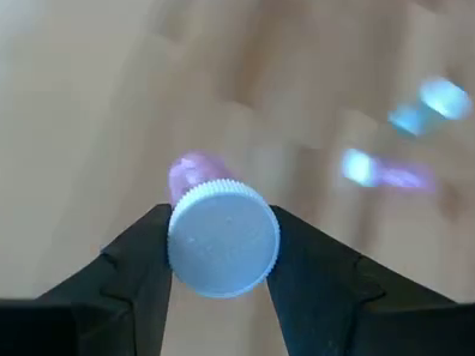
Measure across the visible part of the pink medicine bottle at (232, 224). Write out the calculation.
Real span ≈ 2.5 cm
Endpoints: (169, 224), (278, 224)
Span in pixels = 278 − 169 = 109 px
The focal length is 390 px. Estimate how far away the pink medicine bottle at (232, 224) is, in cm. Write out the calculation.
Depth = focal length × real span ÷ span in pixels = 390 × 2.5 ÷ 109 = 8.9 cm
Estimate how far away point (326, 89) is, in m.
0.373
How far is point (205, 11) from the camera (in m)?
0.394
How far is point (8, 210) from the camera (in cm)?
32.8
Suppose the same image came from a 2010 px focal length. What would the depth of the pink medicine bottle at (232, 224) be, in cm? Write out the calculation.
Depth = focal length × real span ÷ span in pixels = 2010 × 2.5 ÷ 109 = 46.1 cm
